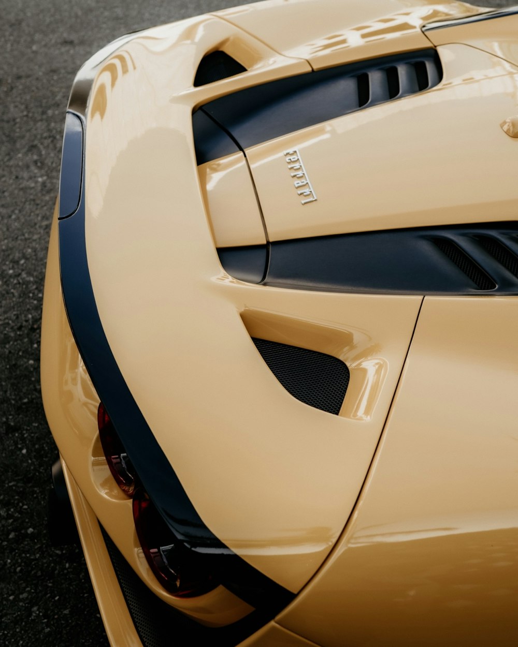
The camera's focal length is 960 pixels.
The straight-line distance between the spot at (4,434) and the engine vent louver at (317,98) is 3.9 ft.
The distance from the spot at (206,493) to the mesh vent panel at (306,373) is 0.9 ft.
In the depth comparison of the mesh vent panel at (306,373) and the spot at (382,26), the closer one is the mesh vent panel at (306,373).
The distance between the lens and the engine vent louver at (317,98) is 6.6 ft.
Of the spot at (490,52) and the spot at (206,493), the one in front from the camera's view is the spot at (206,493).
